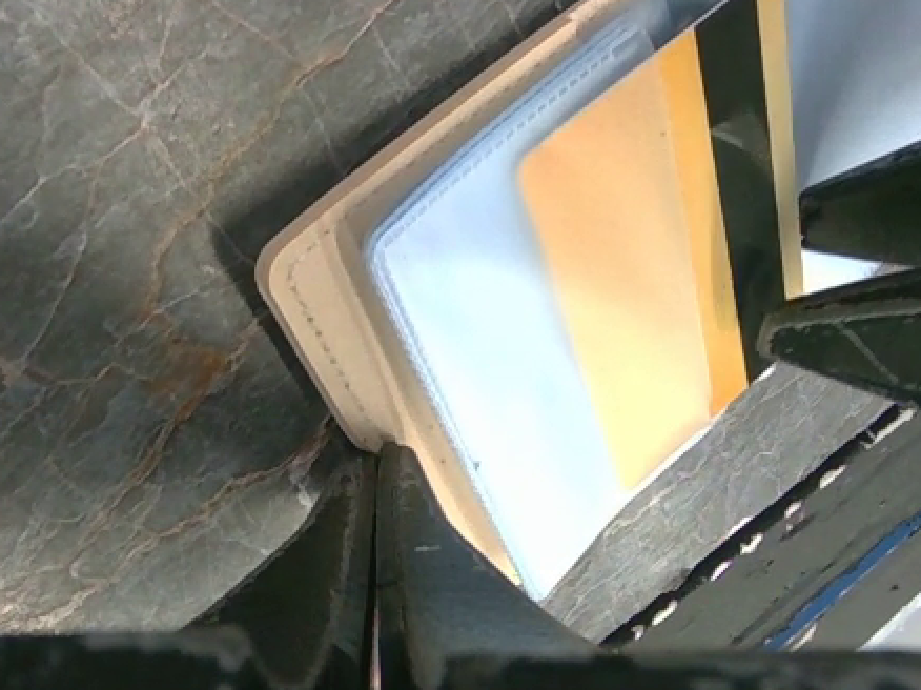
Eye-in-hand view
For the fingertips to be even with the card holder at (469, 341), the arm must advance 0.008 m.
To line the gripper up with the card holder at (469, 341), it needs to move 0.015 m right.
